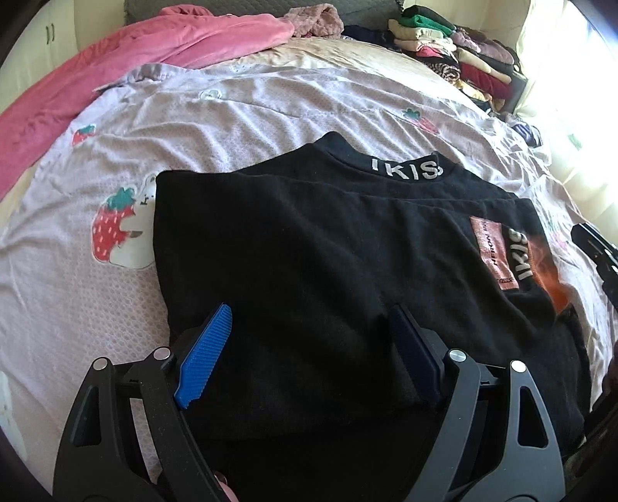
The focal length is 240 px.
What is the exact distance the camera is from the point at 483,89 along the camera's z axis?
1.02m

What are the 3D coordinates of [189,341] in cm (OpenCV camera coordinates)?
(-4.5, 3.6, 7.7)

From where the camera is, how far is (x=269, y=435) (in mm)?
79

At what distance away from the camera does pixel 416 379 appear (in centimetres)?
7.2

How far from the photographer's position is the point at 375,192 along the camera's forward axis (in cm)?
17.4

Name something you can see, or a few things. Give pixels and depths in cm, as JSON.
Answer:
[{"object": "lilac strawberry-print quilt", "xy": [251, 104], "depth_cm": 24.6}]

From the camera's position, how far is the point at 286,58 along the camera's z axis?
53.1 cm

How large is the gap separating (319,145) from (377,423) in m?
0.20

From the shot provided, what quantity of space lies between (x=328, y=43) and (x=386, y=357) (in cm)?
129.5

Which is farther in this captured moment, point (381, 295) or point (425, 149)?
point (425, 149)

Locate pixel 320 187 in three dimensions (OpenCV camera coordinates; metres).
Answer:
(0.008, -0.038, 0.151)

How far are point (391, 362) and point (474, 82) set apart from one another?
5.959 ft

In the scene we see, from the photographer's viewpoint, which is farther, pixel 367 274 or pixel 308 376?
pixel 367 274

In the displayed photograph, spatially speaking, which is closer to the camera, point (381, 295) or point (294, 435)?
point (294, 435)

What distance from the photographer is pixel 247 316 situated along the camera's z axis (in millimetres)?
107

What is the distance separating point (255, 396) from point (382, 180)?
0.18 meters

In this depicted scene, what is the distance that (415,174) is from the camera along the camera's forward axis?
0.20 m

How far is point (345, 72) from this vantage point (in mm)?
382
